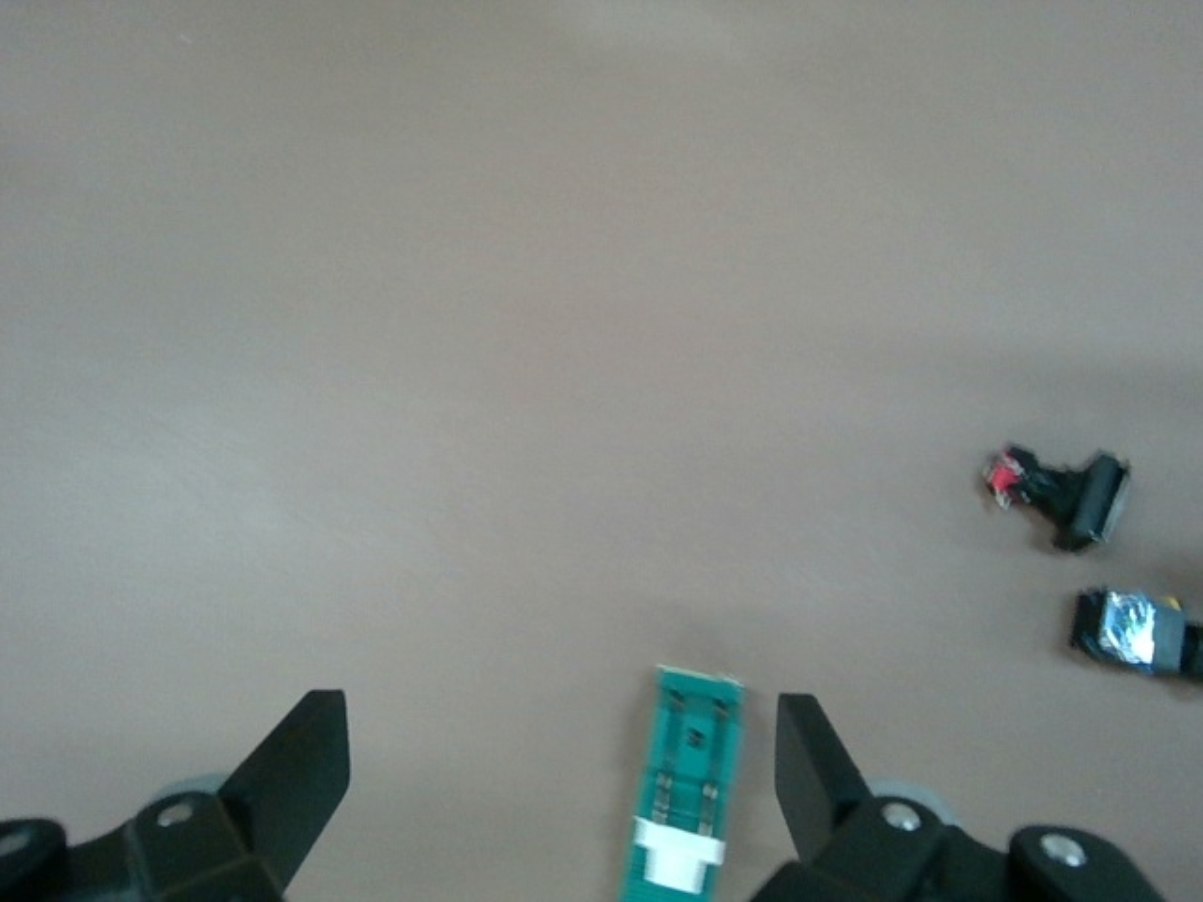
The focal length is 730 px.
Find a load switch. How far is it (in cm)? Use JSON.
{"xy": [687, 790], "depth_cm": 35.8}
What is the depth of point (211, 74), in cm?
52.5
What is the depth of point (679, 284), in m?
0.469
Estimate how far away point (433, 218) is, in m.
0.488
